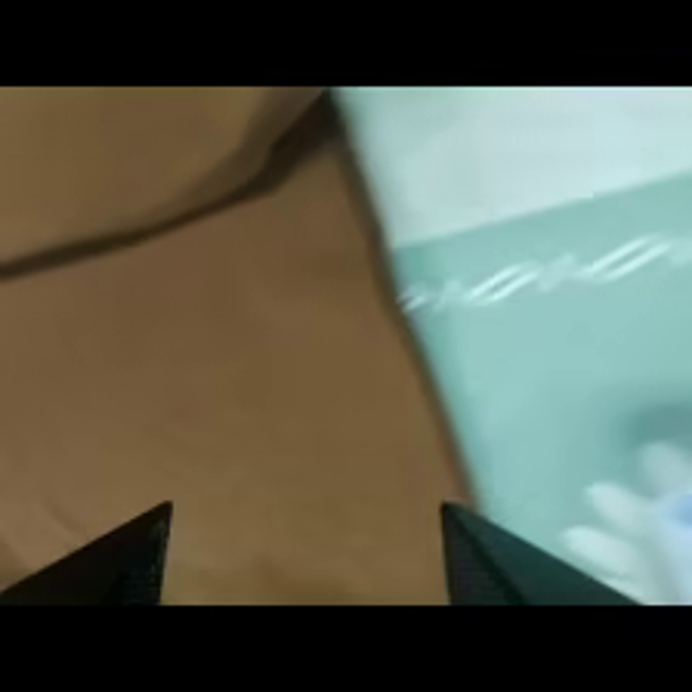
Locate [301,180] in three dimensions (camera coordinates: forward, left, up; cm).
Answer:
(24.3, 0.0, 7.0)

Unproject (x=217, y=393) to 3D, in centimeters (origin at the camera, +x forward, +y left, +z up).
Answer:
(30.2, 3.5, -0.4)

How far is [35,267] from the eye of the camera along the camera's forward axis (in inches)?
12.87

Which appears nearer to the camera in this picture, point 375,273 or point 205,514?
point 375,273

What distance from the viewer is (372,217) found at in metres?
0.235

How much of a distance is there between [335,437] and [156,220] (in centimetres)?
11.1

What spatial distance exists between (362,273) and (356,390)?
1.82 inches

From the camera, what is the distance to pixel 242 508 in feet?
1.052

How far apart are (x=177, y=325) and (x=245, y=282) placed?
0.139 ft

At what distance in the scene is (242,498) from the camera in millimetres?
319

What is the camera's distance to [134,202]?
0.278 metres

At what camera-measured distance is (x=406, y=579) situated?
29.2cm

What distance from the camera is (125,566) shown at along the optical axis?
0.155 m

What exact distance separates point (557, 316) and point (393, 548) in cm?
12.0

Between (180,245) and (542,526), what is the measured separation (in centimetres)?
17.2

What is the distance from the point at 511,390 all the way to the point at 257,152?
0.389ft

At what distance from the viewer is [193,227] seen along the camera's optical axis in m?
0.275

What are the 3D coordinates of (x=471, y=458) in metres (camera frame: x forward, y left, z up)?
(0.253, -0.061, -0.027)

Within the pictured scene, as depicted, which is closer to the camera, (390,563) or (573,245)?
(573,245)

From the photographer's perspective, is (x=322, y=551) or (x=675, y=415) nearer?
(x=675, y=415)

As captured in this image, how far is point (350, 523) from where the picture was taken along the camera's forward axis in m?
0.295
